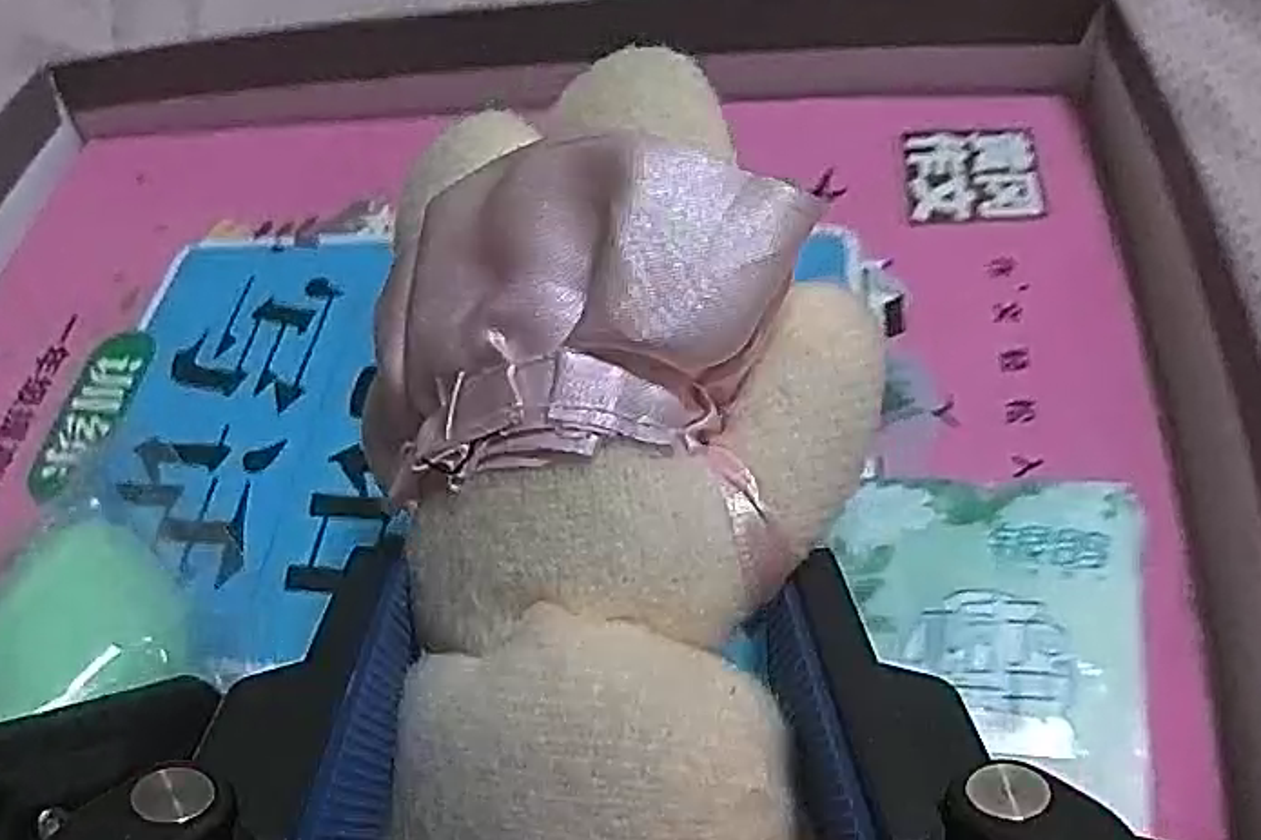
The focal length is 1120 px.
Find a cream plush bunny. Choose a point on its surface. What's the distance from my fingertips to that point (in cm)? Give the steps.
Where the fingertips would meet: at (610, 597), depth ~ 12.9 cm
Cream plush bunny: at (615, 418), depth ~ 10.8 cm
Ahead = object depth - fingertip depth = 10.8 - 12.9 = -2.1 cm
Right of the fingertips ~ 0.0 cm
Down from the fingertips ~ -2.4 cm
Straight-line distance = sqrt(ahead**2 + right**2 + down**2) = sqrt((-2.1)**2 + 0.0**2 + (-2.4)**2) = 3.2 cm
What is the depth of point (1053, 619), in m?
0.138
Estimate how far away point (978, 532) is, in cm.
15.0
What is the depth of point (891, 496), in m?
0.159
